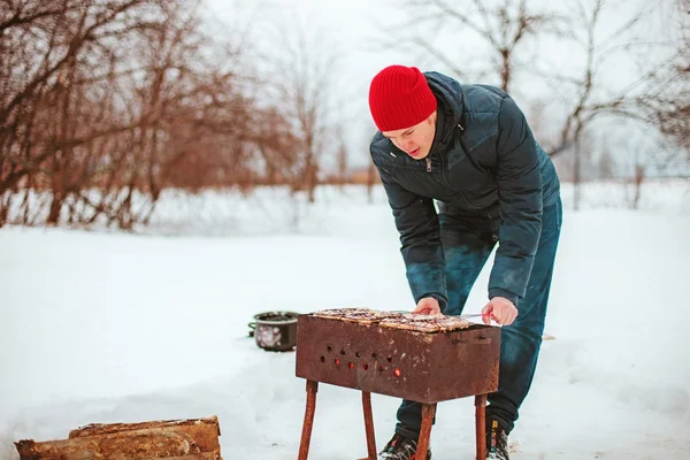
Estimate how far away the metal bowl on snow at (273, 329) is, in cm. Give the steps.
Opposite edges: (248, 326), (296, 326)
Actual size ≈ 32.4 cm
Apparent size = 296 - 248 = 48 px
Focal length ≈ 700 px
Depth = focal length × actual size / apparent size = 700 × 32.4 / 48 = 472.5 cm
